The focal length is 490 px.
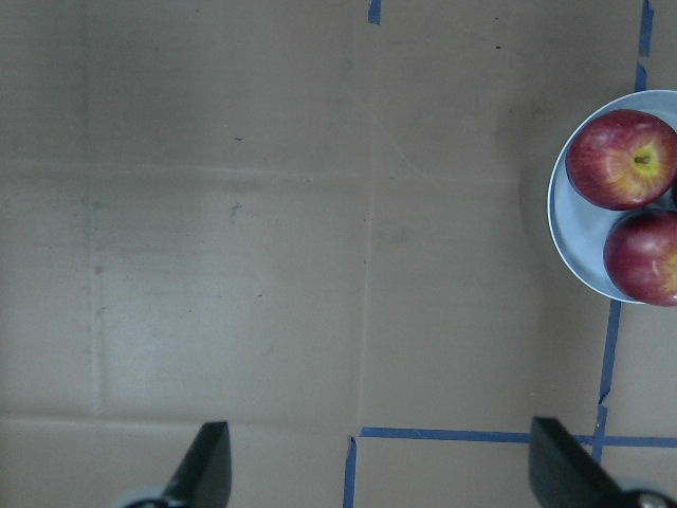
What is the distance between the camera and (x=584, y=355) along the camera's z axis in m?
0.46

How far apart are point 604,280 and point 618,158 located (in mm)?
123

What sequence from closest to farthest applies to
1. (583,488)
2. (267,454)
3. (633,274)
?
(583,488) < (633,274) < (267,454)

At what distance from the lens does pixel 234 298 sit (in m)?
0.45

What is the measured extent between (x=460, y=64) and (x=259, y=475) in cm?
42.2

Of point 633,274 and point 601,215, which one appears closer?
point 633,274

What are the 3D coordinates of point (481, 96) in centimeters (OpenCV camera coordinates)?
(11.9, -13.4, 42.6)

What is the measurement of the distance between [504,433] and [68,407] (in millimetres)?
413

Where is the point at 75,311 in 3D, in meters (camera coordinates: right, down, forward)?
(-0.246, 0.056, 0.446)

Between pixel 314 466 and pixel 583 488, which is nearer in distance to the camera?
pixel 583 488

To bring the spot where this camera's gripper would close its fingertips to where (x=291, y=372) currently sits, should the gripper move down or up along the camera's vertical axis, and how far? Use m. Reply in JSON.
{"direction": "down", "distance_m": 0.053}

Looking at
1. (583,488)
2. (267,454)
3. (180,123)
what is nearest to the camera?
(583,488)

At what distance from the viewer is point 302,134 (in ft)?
1.41

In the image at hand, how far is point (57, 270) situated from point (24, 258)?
1.22 inches

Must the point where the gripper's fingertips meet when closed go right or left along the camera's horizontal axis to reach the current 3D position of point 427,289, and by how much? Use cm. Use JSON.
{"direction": "right", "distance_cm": 6.5}

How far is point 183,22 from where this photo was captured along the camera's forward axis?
415 millimetres

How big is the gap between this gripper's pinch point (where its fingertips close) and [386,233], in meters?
0.29

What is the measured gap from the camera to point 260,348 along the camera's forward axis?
17.85 inches

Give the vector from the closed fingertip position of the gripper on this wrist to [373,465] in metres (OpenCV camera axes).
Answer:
(0.017, 0.146, 0.310)

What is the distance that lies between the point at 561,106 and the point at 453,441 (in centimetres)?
32.3

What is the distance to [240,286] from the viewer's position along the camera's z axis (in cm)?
44.5

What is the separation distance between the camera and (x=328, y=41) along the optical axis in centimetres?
41.9

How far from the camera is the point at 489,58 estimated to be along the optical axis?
0.42 metres

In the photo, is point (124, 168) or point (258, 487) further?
point (258, 487)

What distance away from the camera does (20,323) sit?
0.45m

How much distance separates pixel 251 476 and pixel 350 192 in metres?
0.29

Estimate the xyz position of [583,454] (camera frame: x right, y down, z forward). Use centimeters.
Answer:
(5.9, 5.1, 12.1)
